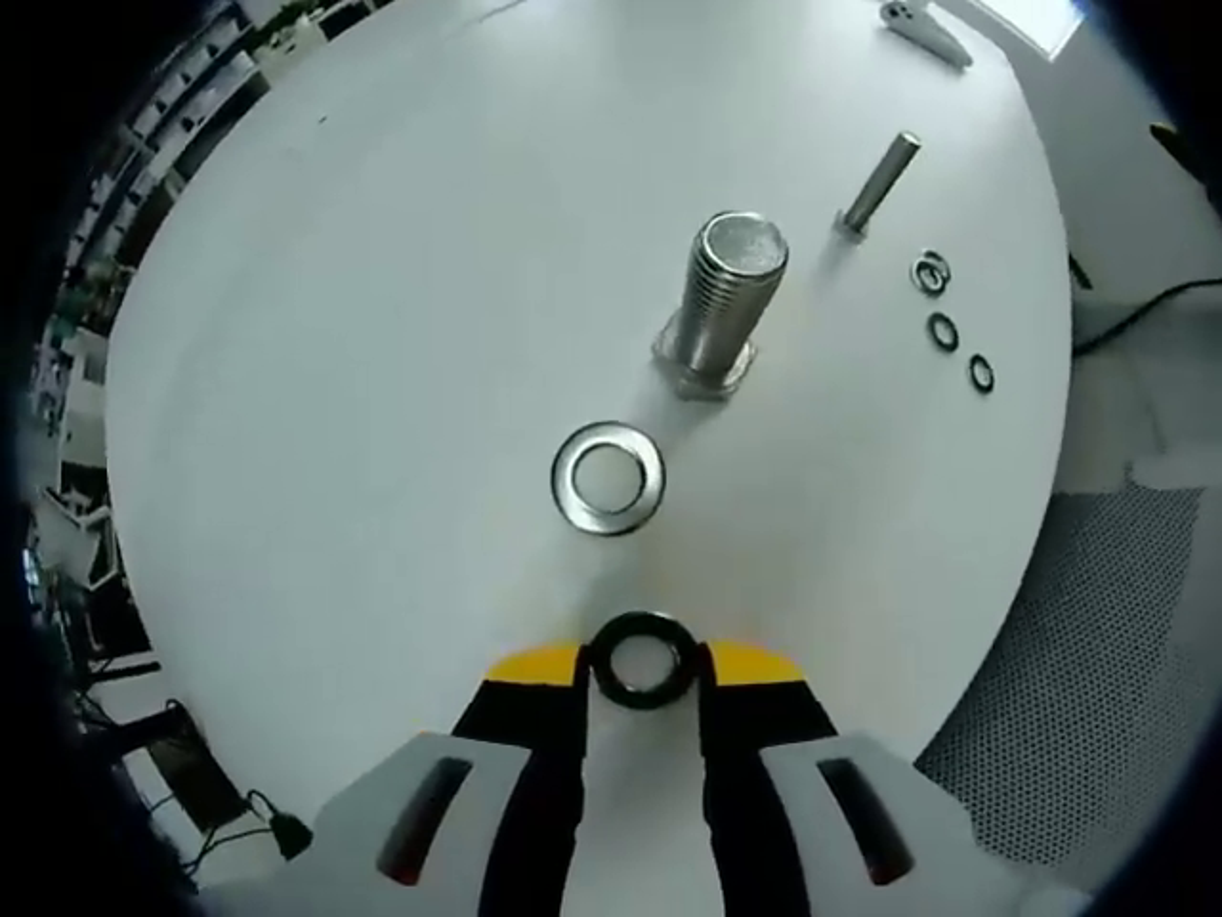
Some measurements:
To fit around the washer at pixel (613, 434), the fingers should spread 3.7 centimetres.
